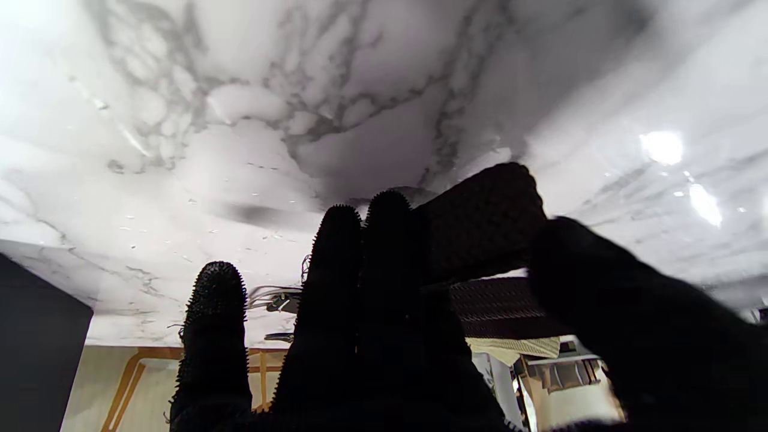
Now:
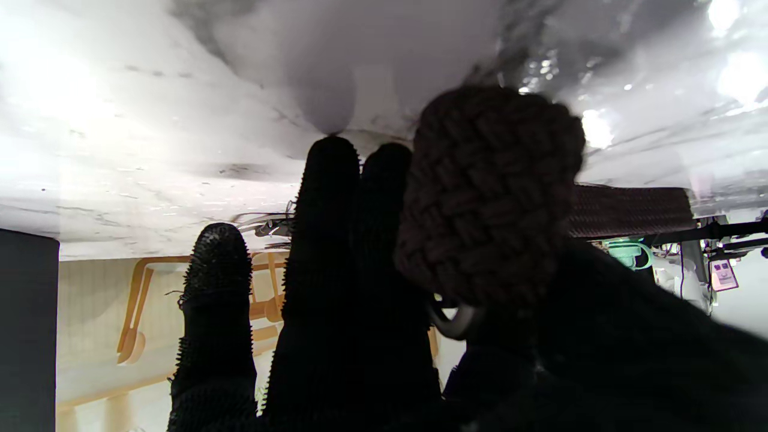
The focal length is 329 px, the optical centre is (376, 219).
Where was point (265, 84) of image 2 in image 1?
[313, 175]
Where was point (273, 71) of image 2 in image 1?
[319, 168]
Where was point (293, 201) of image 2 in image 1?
[305, 274]
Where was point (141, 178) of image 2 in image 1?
[206, 241]
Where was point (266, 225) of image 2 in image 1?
[278, 297]
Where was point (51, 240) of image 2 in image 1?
[89, 309]
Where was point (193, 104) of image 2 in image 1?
[269, 186]
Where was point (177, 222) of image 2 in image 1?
hidden
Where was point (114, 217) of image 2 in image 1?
[159, 283]
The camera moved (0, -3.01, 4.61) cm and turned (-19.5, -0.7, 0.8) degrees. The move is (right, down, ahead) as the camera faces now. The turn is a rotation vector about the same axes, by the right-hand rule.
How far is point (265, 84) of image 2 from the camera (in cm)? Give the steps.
Match in image 1: (313, 175)
Lens distortion: small
Corrected for the turn = (313, 175) rotated by (19.5, 0.7, -0.8) degrees = (309, 52)
Parallax in x = 309 - 265 = 44 px
Pixels from centre = 309 - 376 = -67 px
Depth = (focal length * move right - pixels from centre * move ahead) / parallax = (329 * 0 - (-67) * 4.61) / 44 = (0 - (-308.87)) / 44 = 308.87 / 44 = 7.0 cm
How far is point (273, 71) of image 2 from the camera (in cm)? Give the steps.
Match in image 1: (319, 168)
Lens distortion: small
Corrected for the turn = (319, 168) rotated by (19.5, 0.7, -0.8) degrees = (315, 43)
Parallax in x = 315 - 273 = 42 px
Pixels from centre = 315 - 376 = -61 px
Depth = (focal length * move right - pixels from centre * move ahead) / parallax = (329 * 0 - (-61) * 4.61) / 42 = (0 - (-281.21)) / 42 = 281.21 / 42 = 6.7 cm
